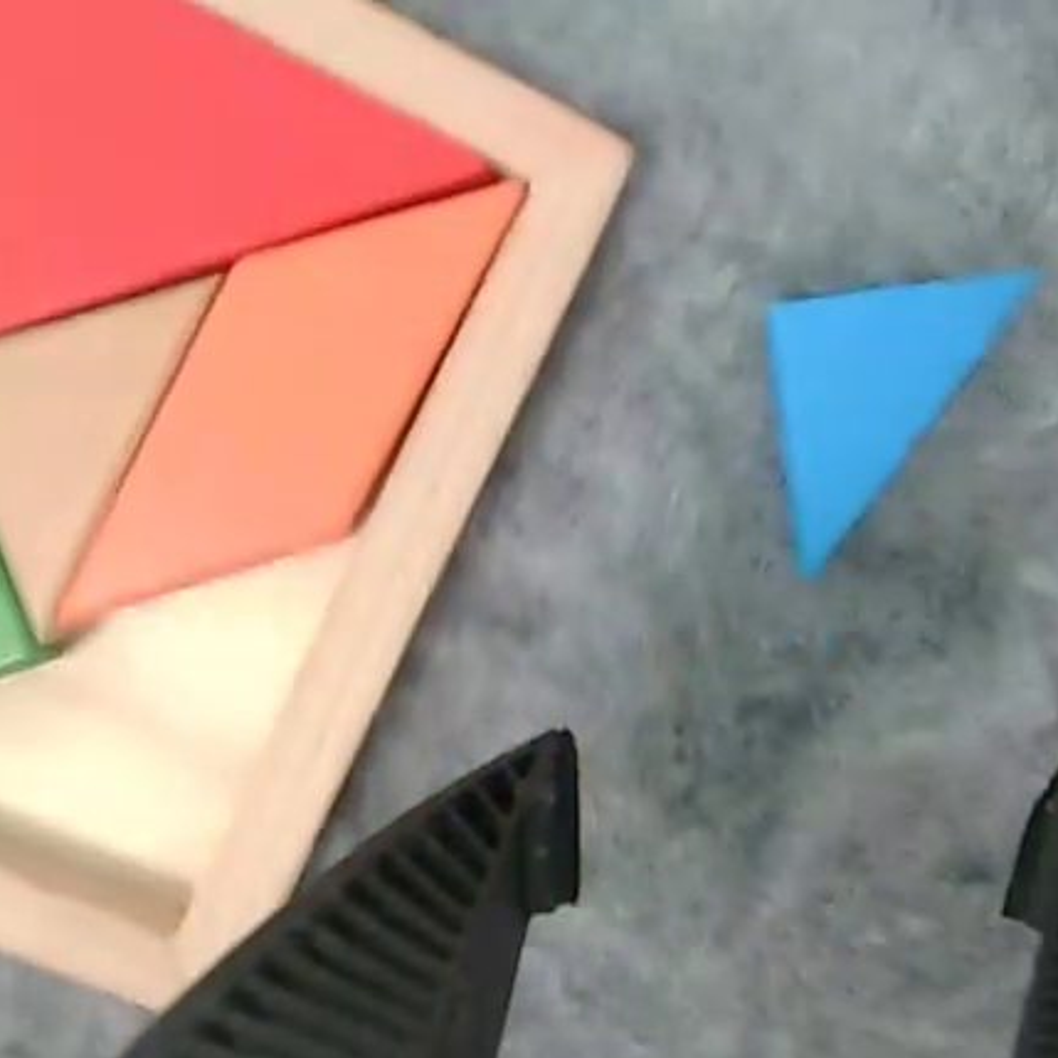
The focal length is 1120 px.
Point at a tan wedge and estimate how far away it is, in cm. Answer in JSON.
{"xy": [50, 420], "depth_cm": 13.3}
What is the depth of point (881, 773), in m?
0.153
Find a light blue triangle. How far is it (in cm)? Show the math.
Pixel: (876, 398)
Endpoints: (772, 311), (926, 427)
Apparent span = sqrt((926 - 772)**2 + (427 - 311)**2) = 193 px
True span ~ 2.5 cm
Depth = focal length * true span / apparent span = 1120 * 2.5 / 193 = 14.5 cm
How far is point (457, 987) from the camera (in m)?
0.092
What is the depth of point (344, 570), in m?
0.140
